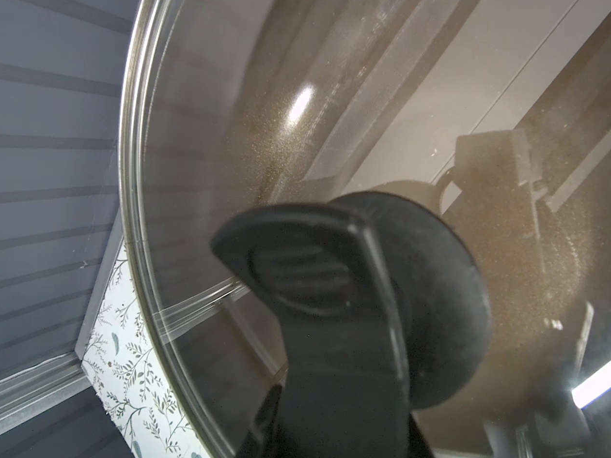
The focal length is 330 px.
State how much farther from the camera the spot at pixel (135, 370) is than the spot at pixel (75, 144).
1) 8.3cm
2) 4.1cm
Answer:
1
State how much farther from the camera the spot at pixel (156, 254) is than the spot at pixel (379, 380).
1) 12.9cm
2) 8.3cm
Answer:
2
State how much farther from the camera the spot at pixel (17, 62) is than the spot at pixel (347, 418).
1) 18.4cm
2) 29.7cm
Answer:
1
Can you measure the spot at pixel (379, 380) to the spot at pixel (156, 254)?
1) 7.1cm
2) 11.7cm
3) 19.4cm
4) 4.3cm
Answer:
2
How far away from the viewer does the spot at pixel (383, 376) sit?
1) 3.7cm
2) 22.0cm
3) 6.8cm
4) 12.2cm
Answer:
3
